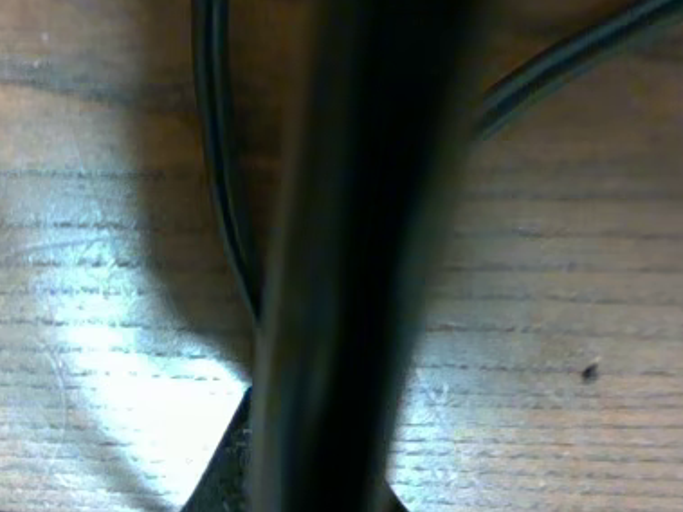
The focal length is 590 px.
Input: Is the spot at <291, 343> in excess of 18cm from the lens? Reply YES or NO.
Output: NO
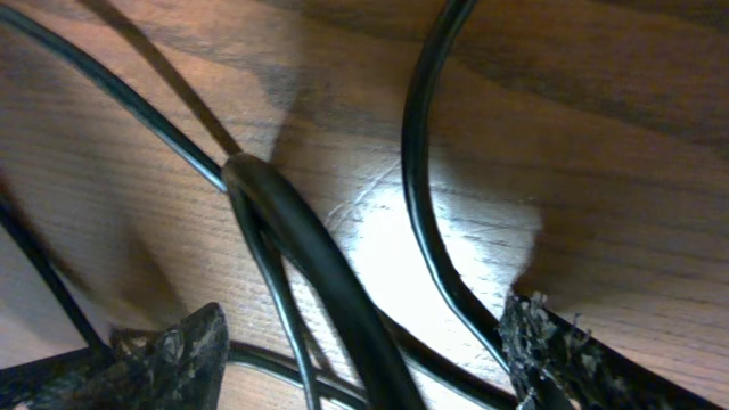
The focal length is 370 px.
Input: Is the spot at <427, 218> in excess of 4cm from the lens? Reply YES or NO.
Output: YES
